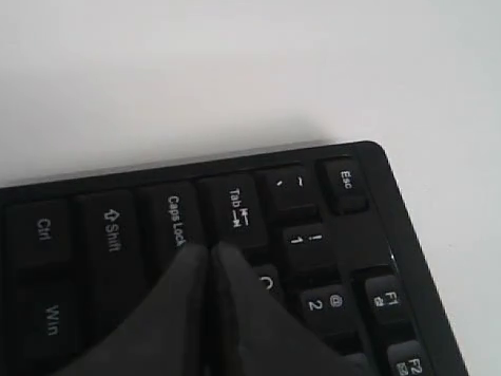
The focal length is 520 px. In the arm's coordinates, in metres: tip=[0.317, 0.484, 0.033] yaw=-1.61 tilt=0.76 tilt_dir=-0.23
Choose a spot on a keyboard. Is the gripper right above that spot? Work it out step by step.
Keyboard: at (53, 262)
Where the gripper would land: (178, 325)
Gap right in the picture: about -0.039 m
Gap up in the picture: about 0.014 m
Picture right, in the arm's axes = (cos(yaw), sin(yaw)) = (cos(-1.61), sin(-1.61)) = (-0.039, -0.999)
Picture up, in the arm's axes = (-sin(yaw), cos(yaw)) = (0.999, -0.039)
Move = gap right * picture right + gap up * picture up = -0.039 * (-0.039, -0.999) + 0.014 * (0.999, -0.039) = (0.016, 0.038) m
Target = tip + move = (0.317, 0.484) + (0.016, 0.038) = (0.333, 0.522) m
Length of the move = sqrt(0.016^2 + 0.038^2) = 0.041 m
Lined up (within 0.02 m)? 0.041 >= 0.02, so no
